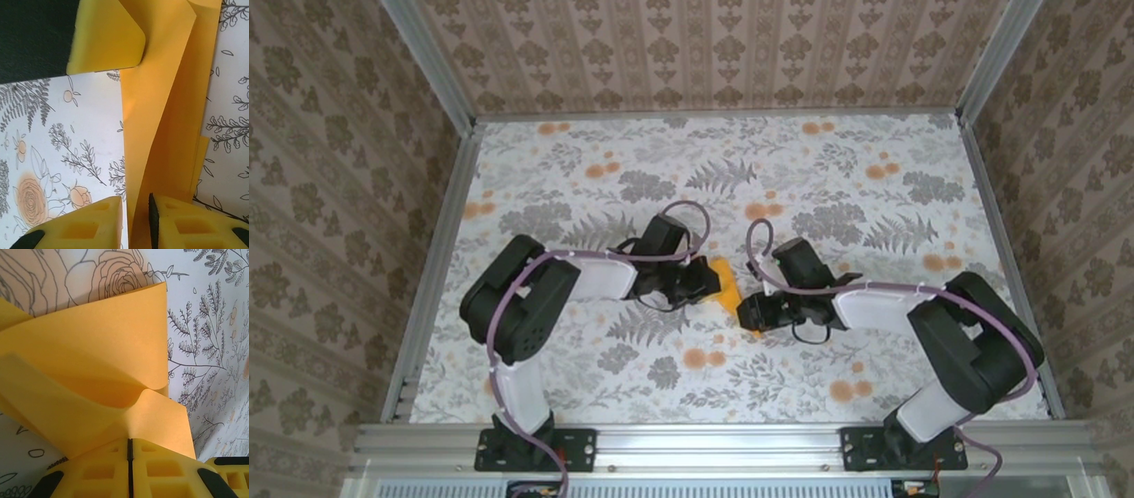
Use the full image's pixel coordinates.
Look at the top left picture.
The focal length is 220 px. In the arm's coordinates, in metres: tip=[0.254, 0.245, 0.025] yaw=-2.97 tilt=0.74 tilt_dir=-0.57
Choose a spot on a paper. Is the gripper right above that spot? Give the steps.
Paper: pixel (166, 101)
Where the gripper would land: (139, 203)
Error right in the image: about 0.012 m
Error up in the image: about 0.045 m
Image right, in the arm's axes = (cos(yaw), sin(yaw)) = (cos(-2.97), sin(-2.97)) = (-0.985, -0.171)
Image up, in the arm's axes = (-sin(yaw), cos(yaw)) = (0.171, -0.985)
Move = error right * image right + error up * image up = 0.012 * (-0.985, -0.171) + 0.045 * (0.171, -0.985) = (-0.004, -0.046) m
Target = tip + move = (0.254, 0.245) + (-0.004, -0.046) = (0.250, 0.199) m
Distance to move = sqrt((-0.004)^2 + (-0.046)^2) = 0.046 m
Lined up (within 0.02 m)? 0.046 >= 0.02, so no
